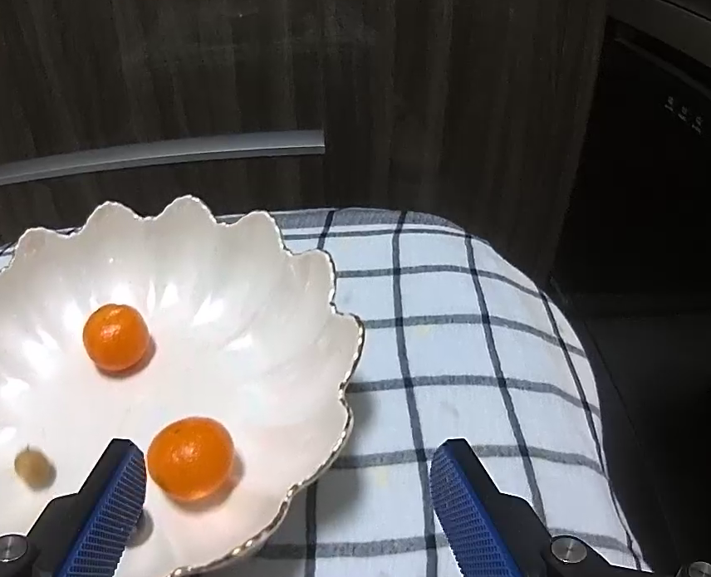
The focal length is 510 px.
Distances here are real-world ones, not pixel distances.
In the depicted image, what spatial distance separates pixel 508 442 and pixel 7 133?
79.5 centimetres

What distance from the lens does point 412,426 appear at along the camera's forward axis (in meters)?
0.296

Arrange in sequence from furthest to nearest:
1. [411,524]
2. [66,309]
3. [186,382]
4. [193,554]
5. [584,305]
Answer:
[584,305], [66,309], [186,382], [411,524], [193,554]

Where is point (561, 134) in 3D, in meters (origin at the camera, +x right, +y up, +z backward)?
(0.335, 0.246, -0.749)

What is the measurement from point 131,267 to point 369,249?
18.9 cm

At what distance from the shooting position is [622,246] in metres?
0.650

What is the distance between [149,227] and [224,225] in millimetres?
60

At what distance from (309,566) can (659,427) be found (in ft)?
1.797

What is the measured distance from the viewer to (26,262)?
0.317 metres

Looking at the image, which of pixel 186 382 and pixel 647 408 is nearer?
pixel 186 382

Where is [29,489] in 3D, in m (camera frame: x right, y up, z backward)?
(-0.187, -0.117, -0.237)

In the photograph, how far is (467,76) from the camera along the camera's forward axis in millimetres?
681

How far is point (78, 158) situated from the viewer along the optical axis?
0.693m

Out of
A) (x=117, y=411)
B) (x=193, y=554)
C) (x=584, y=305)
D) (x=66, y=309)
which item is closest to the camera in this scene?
(x=193, y=554)

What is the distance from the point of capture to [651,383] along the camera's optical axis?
59.2cm

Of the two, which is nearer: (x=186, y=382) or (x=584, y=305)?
(x=186, y=382)

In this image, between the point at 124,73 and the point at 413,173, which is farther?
the point at 413,173

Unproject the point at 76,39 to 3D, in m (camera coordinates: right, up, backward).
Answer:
(-0.373, 0.353, -0.570)

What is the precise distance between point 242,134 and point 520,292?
0.489m

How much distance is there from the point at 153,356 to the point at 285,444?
0.121 m

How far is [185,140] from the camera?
70.2cm

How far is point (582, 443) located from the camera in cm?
28.2

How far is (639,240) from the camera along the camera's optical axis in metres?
0.606
